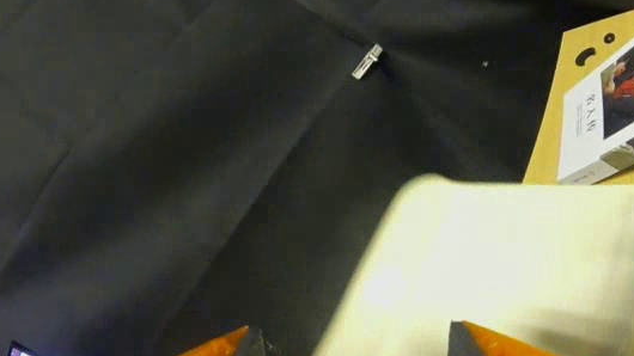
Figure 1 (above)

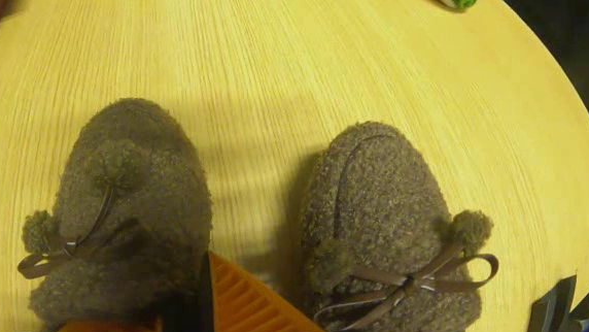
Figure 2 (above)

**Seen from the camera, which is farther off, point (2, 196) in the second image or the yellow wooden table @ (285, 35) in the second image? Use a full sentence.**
Seen from the camera, of point (2, 196) in the second image and the yellow wooden table @ (285, 35) in the second image the further one is the yellow wooden table @ (285, 35) in the second image.

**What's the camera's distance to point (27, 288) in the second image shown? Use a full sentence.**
The camera sees point (27, 288) in the second image shown at a depth of 15.4 cm.

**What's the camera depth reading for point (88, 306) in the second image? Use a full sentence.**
The camera sees point (88, 306) in the second image at a depth of 8.7 cm.

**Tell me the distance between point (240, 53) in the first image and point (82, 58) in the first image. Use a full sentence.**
The actual distance between point (240, 53) in the first image and point (82, 58) in the first image is close to 37.0 cm.

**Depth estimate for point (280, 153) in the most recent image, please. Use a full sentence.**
From the look of it, point (280, 153) in the most recent image is 22.8 cm from the camera.

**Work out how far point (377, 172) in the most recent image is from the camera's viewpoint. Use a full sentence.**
Measured from the camera, point (377, 172) in the most recent image is 15.7 cm away.

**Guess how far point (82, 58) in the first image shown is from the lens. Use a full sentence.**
From where the picture was taken, point (82, 58) in the first image shown is about 72.9 cm away.

